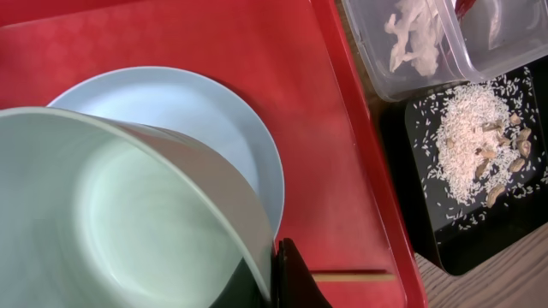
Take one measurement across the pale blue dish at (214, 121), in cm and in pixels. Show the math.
Physical size ~ 16.0 cm
Edge pixels: (99, 75), (284, 180)
Size in pixels = sqrt((284 - 99)**2 + (180 - 75)**2) = 213 px
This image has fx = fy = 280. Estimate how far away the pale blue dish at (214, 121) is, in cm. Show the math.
Distance = focal length * physical size / size in pixels = 280 * 16.0 / 213 = 21.0 cm
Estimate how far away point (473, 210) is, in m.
0.329
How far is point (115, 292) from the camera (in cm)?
13.2
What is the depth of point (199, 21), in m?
0.230
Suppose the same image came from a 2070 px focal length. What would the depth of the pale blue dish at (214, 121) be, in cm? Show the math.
Distance = focal length * physical size / size in pixels = 2070 * 16.0 / 213 = 155.5 cm
